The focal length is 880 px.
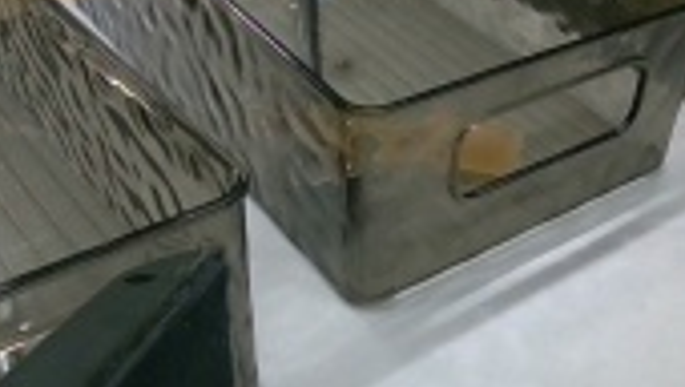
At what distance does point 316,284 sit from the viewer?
0.29 meters

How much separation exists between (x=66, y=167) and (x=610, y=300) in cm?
20.0

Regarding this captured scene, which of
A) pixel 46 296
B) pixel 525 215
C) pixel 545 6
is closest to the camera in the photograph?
pixel 46 296

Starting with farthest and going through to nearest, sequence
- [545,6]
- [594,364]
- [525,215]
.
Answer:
[545,6] → [525,215] → [594,364]

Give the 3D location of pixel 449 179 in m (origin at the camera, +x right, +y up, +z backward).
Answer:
(0.033, 0.004, -0.267)

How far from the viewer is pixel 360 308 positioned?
0.933ft

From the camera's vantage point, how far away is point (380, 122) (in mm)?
238

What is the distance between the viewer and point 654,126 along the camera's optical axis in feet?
1.04

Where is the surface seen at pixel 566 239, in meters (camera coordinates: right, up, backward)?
(0.081, -0.017, -0.308)

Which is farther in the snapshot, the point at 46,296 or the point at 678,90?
the point at 678,90

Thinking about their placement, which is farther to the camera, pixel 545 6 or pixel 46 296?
pixel 545 6

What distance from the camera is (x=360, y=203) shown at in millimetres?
256

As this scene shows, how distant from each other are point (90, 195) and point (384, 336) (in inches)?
4.69

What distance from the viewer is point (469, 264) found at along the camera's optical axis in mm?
298

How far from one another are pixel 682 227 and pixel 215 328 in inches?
10.24

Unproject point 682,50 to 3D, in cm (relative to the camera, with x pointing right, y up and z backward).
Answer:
(12.1, 5.1, -29.8)

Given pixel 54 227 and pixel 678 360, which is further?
pixel 54 227

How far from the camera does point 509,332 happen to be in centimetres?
27.4

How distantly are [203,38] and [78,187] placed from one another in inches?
2.76

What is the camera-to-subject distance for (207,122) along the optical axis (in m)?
0.34

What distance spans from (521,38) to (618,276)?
0.476 feet

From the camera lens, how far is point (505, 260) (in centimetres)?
30.0

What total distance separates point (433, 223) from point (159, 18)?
137mm
